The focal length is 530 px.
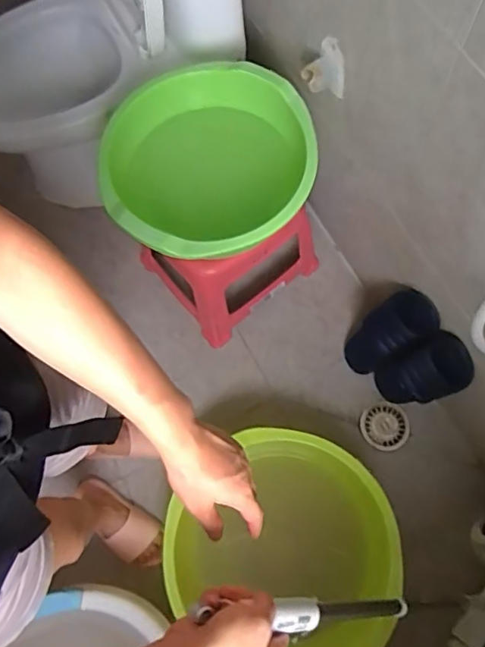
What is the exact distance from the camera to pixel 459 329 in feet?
3.327

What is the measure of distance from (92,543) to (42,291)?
0.977m

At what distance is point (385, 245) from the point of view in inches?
44.06

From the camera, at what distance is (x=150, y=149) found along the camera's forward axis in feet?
3.300

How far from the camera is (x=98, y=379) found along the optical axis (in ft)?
1.399

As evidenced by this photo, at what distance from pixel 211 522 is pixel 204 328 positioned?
83.4 centimetres

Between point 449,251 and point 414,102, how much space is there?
0.873ft

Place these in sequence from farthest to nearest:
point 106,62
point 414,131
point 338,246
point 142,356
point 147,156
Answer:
point 338,246, point 106,62, point 147,156, point 414,131, point 142,356

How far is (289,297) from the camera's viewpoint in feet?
4.363

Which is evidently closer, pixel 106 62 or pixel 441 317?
pixel 441 317

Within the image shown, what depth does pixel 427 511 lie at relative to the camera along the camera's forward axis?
1.214 meters

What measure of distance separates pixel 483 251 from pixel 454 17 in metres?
0.346

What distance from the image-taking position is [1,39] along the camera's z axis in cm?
107.7

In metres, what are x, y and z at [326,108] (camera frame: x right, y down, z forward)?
(0.167, -0.424, 1.032)

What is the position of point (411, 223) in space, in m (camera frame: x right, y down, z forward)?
(0.315, -0.186, 0.980)

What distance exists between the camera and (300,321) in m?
1.318

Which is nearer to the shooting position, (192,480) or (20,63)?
(192,480)

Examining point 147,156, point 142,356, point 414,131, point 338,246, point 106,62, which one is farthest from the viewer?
point 338,246

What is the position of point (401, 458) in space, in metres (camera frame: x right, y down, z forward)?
(0.370, 0.314, 1.253)

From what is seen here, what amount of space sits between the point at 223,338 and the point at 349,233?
15.29 inches

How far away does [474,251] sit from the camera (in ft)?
2.779

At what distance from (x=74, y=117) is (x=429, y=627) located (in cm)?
132.1
